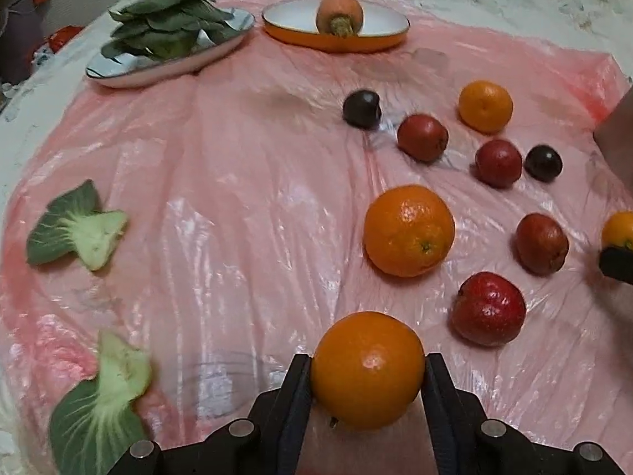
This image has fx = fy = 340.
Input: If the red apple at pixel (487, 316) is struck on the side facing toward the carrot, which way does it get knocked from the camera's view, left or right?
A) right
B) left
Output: A)
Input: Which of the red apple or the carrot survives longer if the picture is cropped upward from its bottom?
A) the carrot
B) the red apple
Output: A)
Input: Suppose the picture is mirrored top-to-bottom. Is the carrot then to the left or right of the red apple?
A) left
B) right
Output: A)
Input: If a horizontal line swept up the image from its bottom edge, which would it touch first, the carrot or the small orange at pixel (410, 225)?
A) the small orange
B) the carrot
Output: A)
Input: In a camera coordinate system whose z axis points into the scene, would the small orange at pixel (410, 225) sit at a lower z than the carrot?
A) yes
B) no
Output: A)
